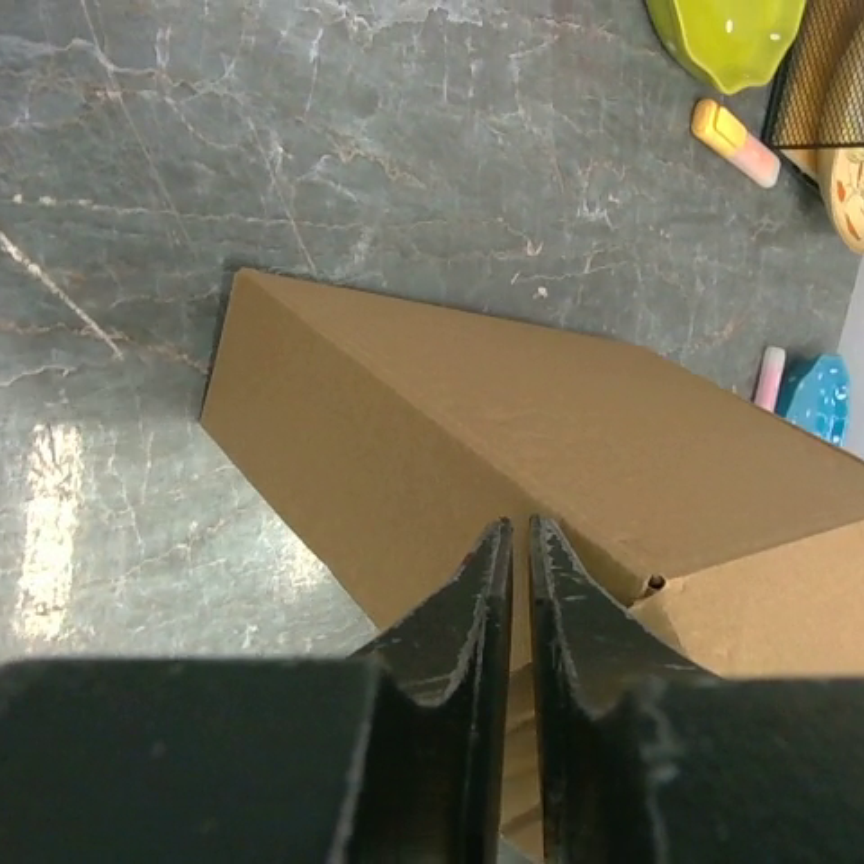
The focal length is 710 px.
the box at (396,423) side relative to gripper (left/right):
Left
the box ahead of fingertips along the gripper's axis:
4cm
